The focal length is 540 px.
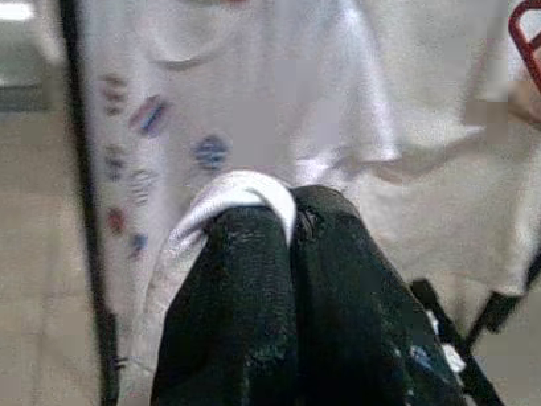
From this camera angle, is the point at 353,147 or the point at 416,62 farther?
the point at 416,62

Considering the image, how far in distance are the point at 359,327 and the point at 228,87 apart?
1.595 ft

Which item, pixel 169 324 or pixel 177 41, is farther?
pixel 177 41

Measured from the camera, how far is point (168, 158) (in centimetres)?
62.2

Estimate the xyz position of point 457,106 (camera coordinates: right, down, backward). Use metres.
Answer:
(0.213, -0.111, -0.624)

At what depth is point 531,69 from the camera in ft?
1.79

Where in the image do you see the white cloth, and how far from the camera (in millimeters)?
(233, 193), 87 millimeters

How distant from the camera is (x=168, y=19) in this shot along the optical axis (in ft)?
1.72

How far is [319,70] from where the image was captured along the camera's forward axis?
466 mm

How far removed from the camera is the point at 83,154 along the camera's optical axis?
591 millimetres

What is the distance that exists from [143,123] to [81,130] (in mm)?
69

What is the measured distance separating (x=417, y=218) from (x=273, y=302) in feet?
2.27

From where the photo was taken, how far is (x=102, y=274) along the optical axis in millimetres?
734

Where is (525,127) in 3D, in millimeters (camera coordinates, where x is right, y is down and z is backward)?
(276, -82, -596)

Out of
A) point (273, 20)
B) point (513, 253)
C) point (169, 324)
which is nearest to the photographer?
point (169, 324)

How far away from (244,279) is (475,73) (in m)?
0.59

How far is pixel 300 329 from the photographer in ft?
0.23

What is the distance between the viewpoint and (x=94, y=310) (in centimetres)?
78.5
